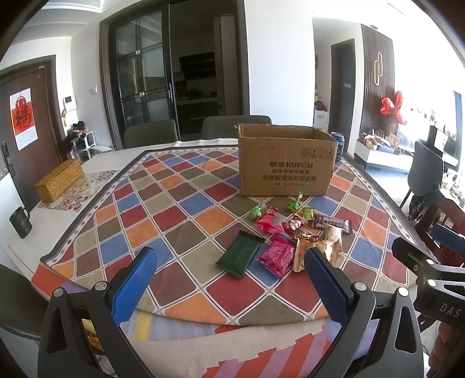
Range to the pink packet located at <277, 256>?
~10.9 inches
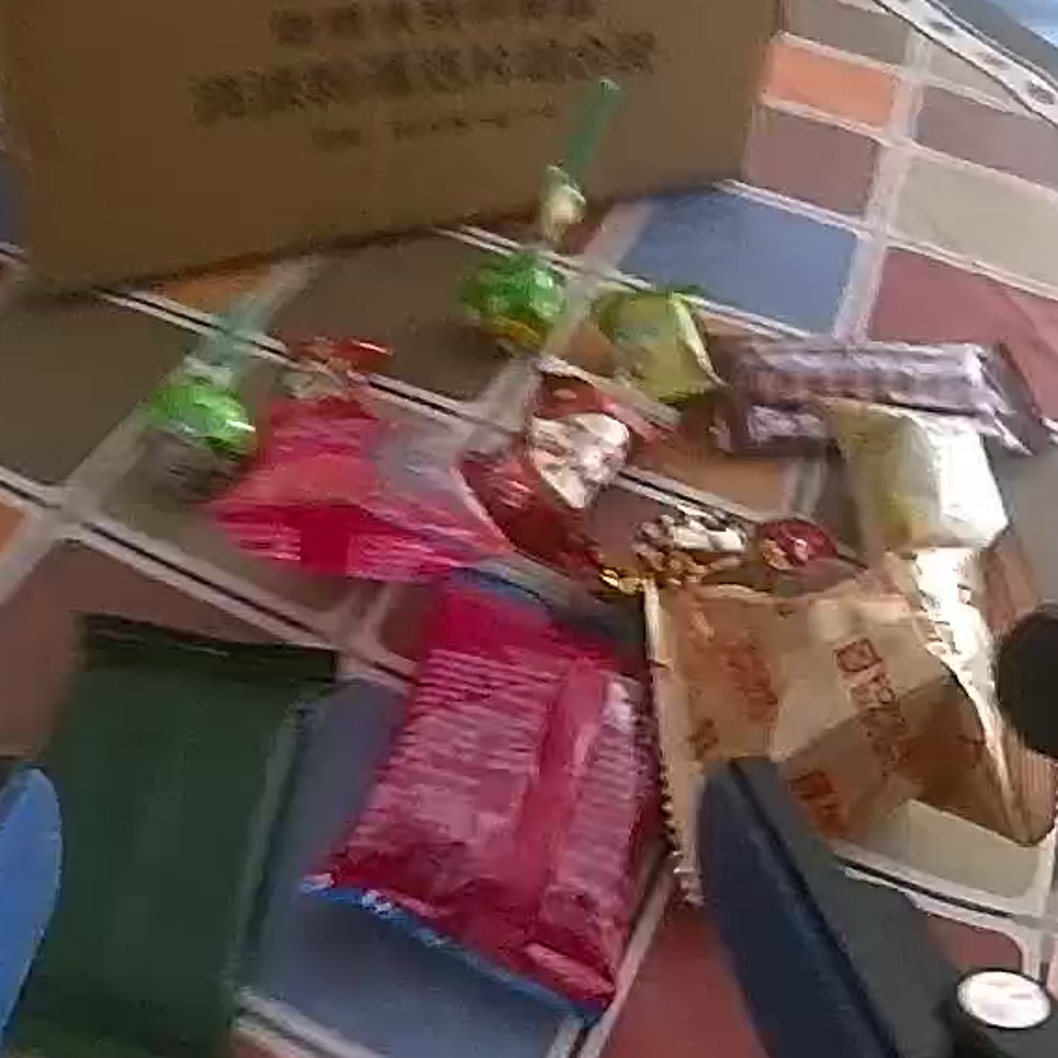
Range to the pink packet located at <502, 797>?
~7.4 inches
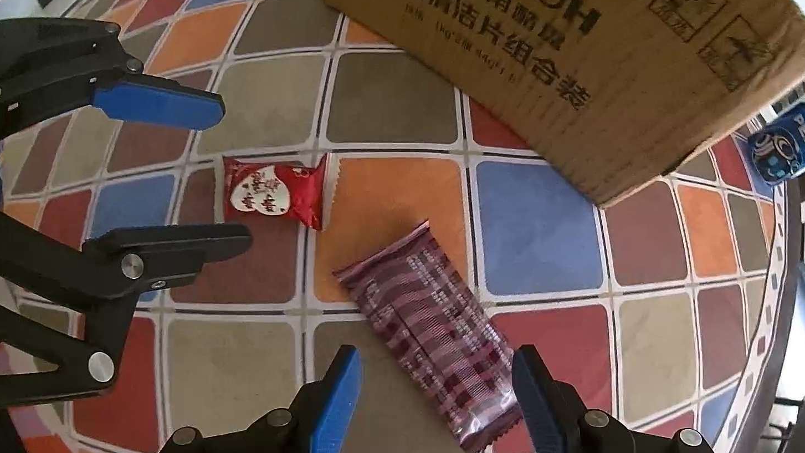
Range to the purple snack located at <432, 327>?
~5.3 inches
